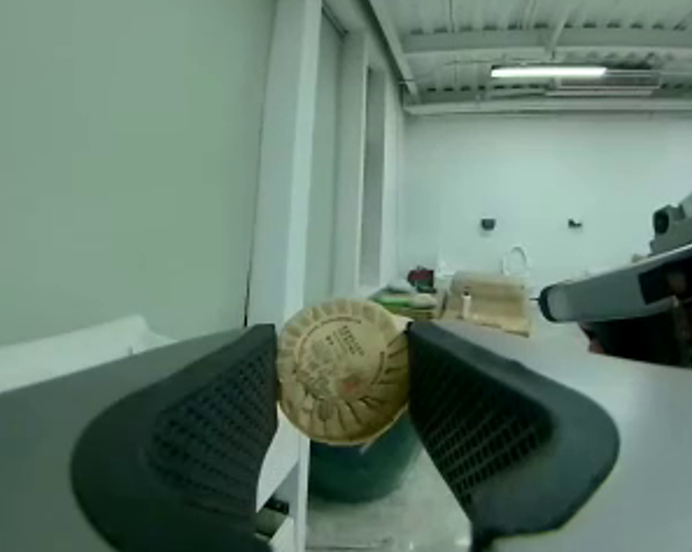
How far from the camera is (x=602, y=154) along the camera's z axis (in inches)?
151.49

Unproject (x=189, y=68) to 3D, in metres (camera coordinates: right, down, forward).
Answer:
(-0.545, -0.676, 0.987)

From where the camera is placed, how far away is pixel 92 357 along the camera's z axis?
2.324 ft

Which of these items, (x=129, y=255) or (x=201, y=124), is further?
(x=201, y=124)

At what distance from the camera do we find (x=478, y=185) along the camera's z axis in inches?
170.64

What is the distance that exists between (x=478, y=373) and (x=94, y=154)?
100.2 cm

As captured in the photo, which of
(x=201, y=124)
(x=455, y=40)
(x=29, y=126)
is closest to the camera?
(x=29, y=126)

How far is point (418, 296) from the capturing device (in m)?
2.360

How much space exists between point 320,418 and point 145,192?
3.486 ft

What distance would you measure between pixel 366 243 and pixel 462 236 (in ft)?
5.761

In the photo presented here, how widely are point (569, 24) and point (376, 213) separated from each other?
102.88 inches

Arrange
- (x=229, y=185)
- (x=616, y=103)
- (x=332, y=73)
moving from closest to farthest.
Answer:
(x=229, y=185), (x=332, y=73), (x=616, y=103)

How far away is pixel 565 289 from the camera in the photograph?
0.208 m

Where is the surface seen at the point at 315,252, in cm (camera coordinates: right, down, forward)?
(-19.1, -14.2, 225.4)

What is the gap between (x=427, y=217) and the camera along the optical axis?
4551mm

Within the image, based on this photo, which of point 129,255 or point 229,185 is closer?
point 129,255

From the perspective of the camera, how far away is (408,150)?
4.473m

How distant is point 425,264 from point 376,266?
148.7 cm

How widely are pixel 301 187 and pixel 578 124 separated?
422.9 cm

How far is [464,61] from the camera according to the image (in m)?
3.239

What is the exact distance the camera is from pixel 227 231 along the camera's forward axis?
4.590 ft

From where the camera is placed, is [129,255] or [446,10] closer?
[129,255]

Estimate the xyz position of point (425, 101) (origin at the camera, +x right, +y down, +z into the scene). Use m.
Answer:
(1.070, -2.227, 4.133)
